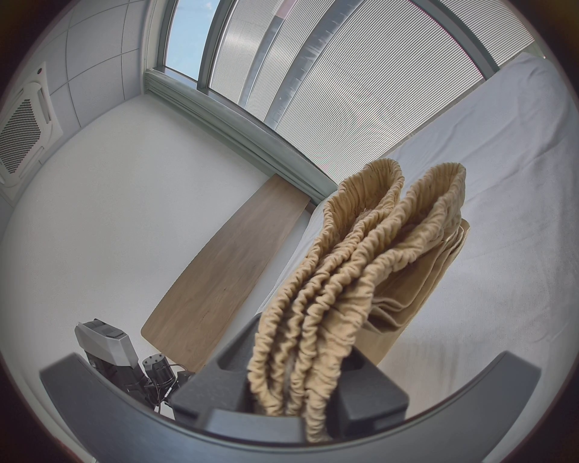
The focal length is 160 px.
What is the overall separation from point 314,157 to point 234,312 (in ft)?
4.064

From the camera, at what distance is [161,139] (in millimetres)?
1012

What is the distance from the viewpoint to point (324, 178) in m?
1.178

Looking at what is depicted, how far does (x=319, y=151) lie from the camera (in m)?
1.129

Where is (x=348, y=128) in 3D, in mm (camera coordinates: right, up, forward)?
(407, 700, 905)

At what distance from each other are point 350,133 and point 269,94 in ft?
2.264

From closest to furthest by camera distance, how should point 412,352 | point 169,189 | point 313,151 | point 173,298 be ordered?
1. point 412,352
2. point 173,298
3. point 169,189
4. point 313,151

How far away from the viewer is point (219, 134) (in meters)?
1.217

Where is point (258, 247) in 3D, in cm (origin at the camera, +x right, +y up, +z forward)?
(-20.2, -10.0, 102.1)

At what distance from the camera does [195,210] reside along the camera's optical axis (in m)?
0.973

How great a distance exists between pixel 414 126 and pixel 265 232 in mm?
1200

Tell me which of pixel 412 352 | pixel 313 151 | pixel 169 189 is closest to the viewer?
pixel 412 352

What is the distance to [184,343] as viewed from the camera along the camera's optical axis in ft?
2.066

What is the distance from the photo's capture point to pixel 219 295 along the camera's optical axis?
31.97 inches

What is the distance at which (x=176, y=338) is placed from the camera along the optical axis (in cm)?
62.4

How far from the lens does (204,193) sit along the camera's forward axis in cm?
104.9

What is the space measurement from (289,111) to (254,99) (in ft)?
1.087

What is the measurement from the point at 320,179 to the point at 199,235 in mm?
970

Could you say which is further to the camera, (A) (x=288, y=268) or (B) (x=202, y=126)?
(B) (x=202, y=126)

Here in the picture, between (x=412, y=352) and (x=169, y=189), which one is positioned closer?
(x=412, y=352)

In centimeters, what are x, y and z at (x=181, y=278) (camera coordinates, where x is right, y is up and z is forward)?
(-60.7, -26.4, 76.4)

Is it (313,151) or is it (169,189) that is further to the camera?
(313,151)

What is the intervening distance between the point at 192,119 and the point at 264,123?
753mm
